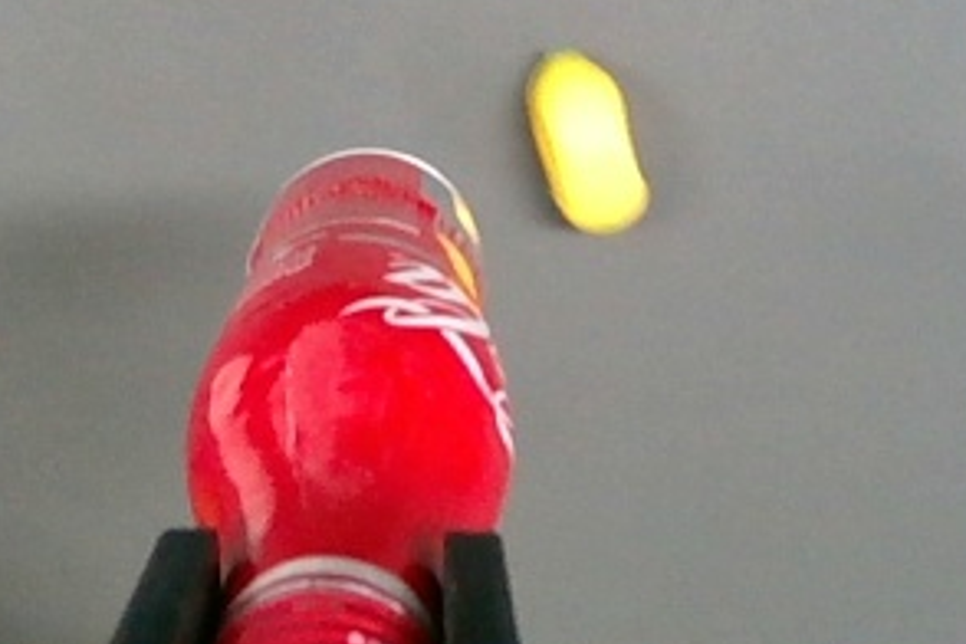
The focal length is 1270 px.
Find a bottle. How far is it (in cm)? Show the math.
Pixel: (353, 445)
Opposite edges: (202, 524), (494, 524)
Apparent size = 494 − 202 = 292 px
True size ≈ 3.7 cm
Depth = focal length × true size ÷ apparent size = 1270 × 3.7 ÷ 292 = 16.1 cm
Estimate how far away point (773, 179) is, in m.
0.641
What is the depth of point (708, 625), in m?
0.703
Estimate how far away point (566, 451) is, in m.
0.673
